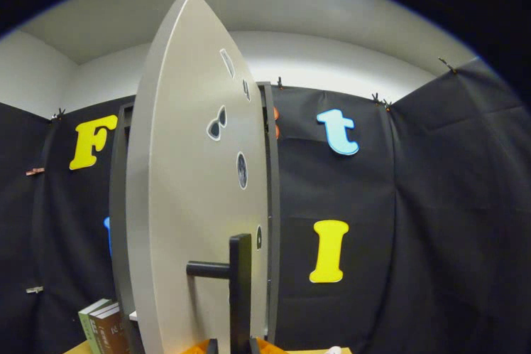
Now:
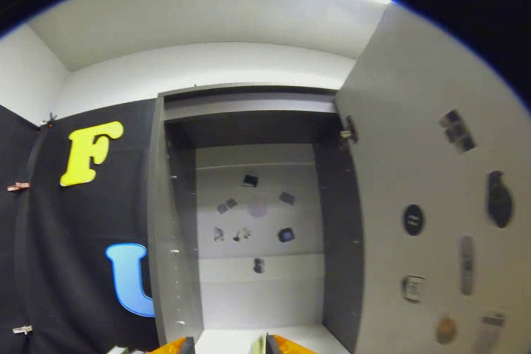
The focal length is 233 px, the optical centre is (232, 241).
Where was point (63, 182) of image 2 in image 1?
[71, 166]
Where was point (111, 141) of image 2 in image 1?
[109, 131]
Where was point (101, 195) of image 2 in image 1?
[100, 177]
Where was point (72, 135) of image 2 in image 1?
[77, 127]
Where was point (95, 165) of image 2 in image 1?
[96, 152]
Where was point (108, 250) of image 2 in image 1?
[105, 222]
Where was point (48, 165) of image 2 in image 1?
[59, 152]
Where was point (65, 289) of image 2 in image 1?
[72, 253]
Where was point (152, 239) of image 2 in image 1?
[114, 216]
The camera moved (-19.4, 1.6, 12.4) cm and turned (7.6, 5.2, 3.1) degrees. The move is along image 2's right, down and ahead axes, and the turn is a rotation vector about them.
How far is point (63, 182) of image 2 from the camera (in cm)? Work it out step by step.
Same point in image 1: (71, 166)
Lens distortion: too large to triangulate
Depth ≈ 66.6 cm
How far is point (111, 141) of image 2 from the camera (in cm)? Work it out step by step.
Same point in image 1: (109, 131)
Lens distortion: too large to triangulate
Depth ≈ 66.5 cm
